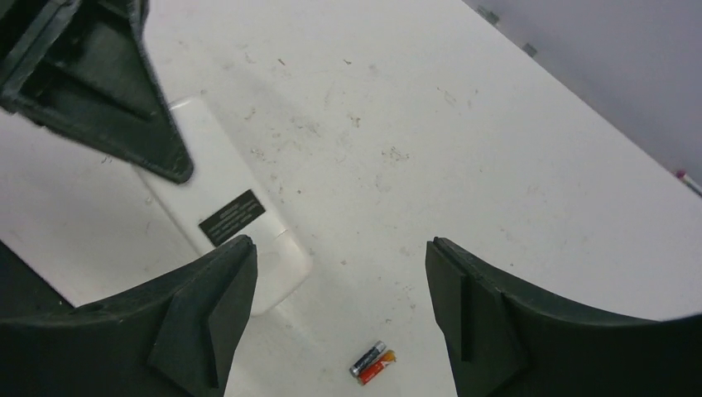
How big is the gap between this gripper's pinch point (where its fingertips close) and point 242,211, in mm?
86

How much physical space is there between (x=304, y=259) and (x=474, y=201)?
31.6 centimetres

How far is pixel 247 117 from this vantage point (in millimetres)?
428

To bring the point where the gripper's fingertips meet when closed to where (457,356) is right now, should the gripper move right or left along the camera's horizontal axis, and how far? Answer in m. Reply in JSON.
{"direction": "right", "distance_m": 0.038}

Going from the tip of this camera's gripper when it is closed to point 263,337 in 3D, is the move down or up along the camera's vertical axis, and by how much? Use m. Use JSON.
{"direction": "down", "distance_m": 0.116}

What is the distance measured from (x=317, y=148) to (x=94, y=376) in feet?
1.283

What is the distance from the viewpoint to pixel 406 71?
0.528 m

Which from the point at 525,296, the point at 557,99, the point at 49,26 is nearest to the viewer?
the point at 525,296

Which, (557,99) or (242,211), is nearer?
(242,211)

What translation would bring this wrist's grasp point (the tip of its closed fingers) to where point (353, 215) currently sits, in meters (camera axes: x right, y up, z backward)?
(0.008, -0.002, -0.269)

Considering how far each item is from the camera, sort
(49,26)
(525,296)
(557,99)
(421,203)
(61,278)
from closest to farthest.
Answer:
1. (525,296)
2. (49,26)
3. (61,278)
4. (421,203)
5. (557,99)

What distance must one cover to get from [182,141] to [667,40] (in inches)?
26.93

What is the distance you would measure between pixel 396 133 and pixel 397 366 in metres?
0.283

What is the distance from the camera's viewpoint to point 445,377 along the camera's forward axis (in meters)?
0.377

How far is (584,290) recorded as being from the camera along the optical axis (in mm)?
469

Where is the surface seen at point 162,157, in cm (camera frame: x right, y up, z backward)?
(-9.9, 2.2, -19.1)

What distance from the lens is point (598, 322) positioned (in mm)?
59

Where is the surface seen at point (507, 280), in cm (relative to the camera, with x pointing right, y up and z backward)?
(4.2, -2.2, -9.5)

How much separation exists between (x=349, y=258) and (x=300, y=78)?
243 millimetres

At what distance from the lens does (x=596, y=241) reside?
50.7 centimetres

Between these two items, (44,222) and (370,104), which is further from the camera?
(370,104)

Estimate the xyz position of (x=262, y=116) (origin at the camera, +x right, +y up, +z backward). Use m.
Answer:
(-0.103, 0.099, -0.435)

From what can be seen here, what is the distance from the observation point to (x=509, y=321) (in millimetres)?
78

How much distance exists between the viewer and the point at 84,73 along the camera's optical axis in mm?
173

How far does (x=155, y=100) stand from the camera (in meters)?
0.189

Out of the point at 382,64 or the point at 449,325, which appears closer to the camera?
the point at 449,325

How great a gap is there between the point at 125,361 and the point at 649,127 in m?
0.809
